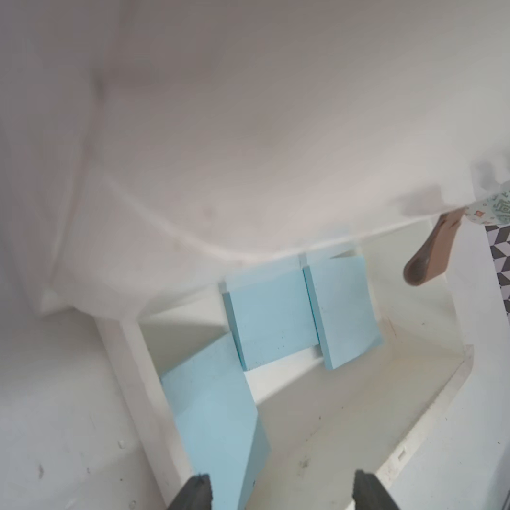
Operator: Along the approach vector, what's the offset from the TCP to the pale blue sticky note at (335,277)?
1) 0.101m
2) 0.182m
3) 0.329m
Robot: 2
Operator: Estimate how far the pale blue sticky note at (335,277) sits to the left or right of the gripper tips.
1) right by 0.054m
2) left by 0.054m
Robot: 1
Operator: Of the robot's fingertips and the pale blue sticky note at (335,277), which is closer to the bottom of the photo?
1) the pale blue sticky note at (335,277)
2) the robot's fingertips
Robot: 2
